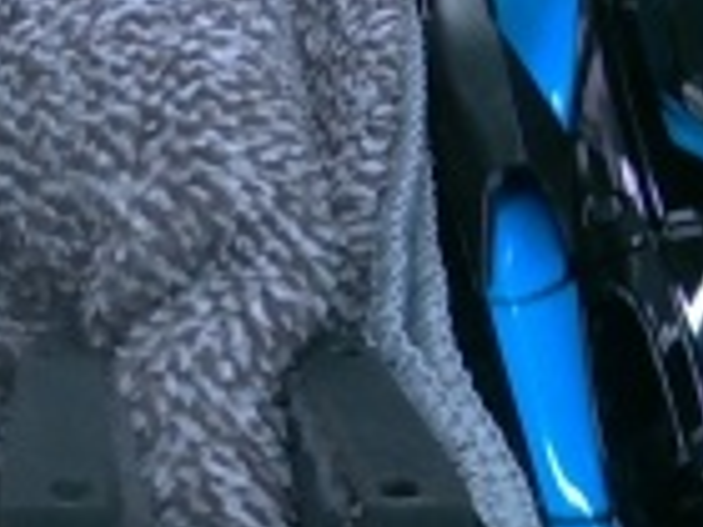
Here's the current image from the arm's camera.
What distance separates pixel 203,313 from the camera?
Answer: 8.2 centimetres
What distance separates pixel 534,133 from the camera?
Answer: 12.6 centimetres
What distance separates pixel 424,514 from the camera?
Answer: 7.0 centimetres
